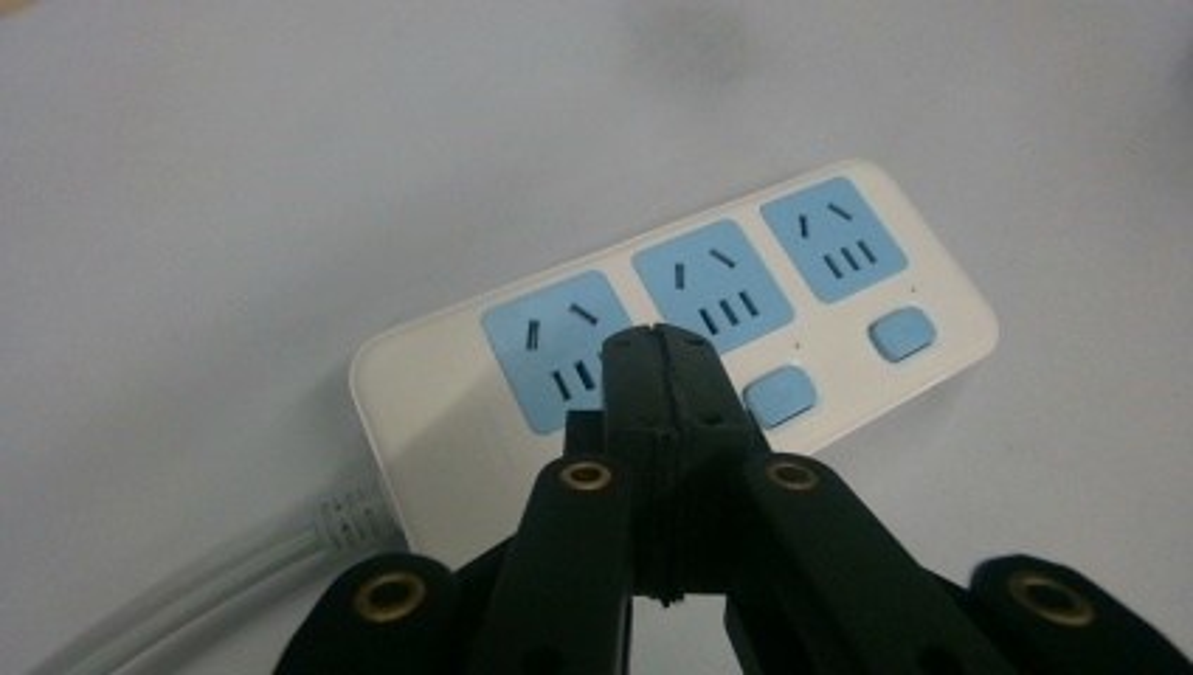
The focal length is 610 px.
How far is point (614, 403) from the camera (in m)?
0.08
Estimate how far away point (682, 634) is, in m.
0.16
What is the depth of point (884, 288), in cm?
17.1
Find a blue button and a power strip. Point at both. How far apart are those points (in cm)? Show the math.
Blue button: at (780, 395), depth: about 15.3 cm
Power strip: at (808, 274), depth: about 16.8 cm
Offset across the image: about 3.4 cm
Depth offset = 16.8 - 15.3 = 1.5 cm
Distance = sqrt(offset across the image^2 + depth offset^2) = sqrt(3.4^2 + 1.5^2) = 3.7 cm
